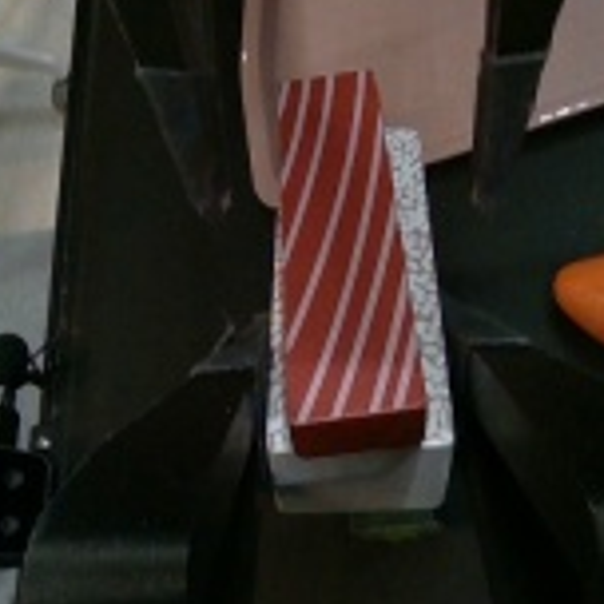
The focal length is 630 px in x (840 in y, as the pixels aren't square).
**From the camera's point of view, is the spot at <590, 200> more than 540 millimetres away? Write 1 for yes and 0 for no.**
0

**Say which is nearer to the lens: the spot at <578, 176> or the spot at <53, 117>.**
The spot at <578, 176> is the nearer one.

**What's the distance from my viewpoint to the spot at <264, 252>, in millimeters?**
Close to 366 millimetres.

